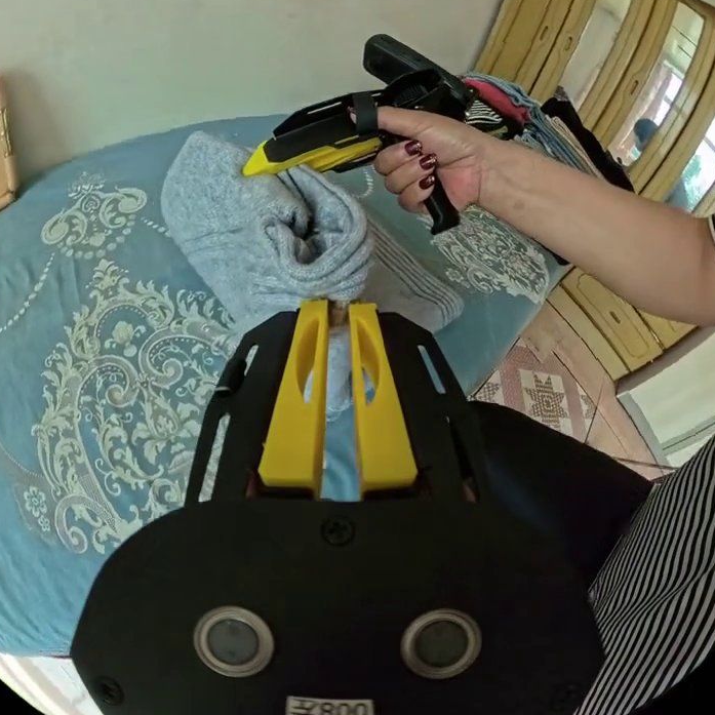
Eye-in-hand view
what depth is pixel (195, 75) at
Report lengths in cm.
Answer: Estimated at 46.2 centimetres.
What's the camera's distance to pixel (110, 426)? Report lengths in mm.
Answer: It's 275 millimetres away.
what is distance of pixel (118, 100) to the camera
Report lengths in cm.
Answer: About 37.7 centimetres from the camera.
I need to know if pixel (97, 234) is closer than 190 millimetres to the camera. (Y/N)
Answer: N.
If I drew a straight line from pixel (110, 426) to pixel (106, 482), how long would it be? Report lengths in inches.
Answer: Somewhere around 2.8 inches.
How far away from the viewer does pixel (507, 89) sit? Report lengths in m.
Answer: Looks like 0.717 metres.
